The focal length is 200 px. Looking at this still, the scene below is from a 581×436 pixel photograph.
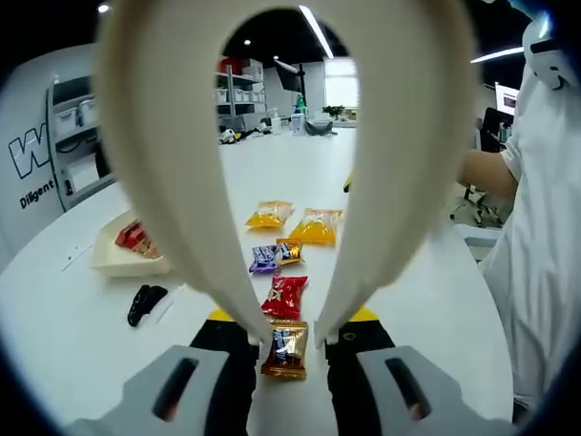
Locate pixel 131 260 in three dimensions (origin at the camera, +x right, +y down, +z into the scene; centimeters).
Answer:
(-19.8, 5.4, 18.8)

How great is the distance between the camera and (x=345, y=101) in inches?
155.72

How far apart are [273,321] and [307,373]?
1.78 inches

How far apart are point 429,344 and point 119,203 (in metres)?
0.65

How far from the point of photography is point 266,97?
399.2cm

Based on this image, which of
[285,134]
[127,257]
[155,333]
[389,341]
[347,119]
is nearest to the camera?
[389,341]

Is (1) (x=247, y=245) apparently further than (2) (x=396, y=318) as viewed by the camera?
Yes

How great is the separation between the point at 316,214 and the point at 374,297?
0.396 feet

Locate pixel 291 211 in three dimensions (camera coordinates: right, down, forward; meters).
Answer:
(0.001, -0.009, 0.285)

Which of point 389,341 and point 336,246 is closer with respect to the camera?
point 389,341

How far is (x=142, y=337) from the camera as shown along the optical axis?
111mm

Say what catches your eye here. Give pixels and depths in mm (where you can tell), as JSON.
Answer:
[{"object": "brown-gold wrapped candy", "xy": [287, 350], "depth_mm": 108}, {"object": "white table", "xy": [68, 359]}, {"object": "red candy", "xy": [284, 297], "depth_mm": 144}, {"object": "beige tray", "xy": [111, 258]}]

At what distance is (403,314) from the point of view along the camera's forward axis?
0.416ft

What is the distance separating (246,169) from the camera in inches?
20.30

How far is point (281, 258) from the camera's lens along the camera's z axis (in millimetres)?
188

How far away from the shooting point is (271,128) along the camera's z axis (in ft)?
4.61

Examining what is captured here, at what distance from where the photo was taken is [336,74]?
384.8cm

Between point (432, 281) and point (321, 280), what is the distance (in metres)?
0.11
